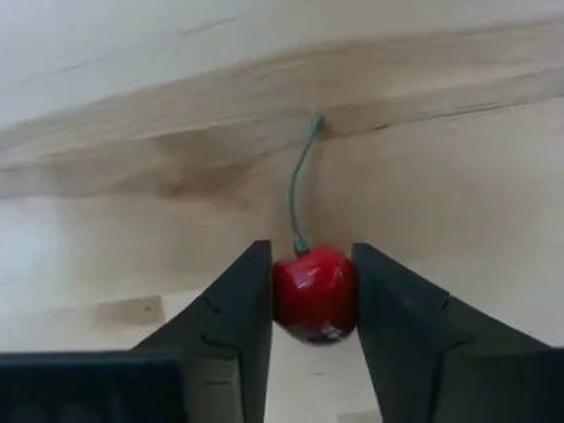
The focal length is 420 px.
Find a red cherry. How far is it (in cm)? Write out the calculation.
Location: (316, 313)
Edges: (312, 250), (317, 343)
Span in the image = √((317 - 312)² + (343 - 250)²) = 93 px
True span ≈ 2.1 cm
Depth = focal length × true span / span in the image = 420 × 2.1 / 93 = 9.5 cm
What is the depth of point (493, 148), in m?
0.11
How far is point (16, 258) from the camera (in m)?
0.13
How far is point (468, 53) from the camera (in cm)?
10.4
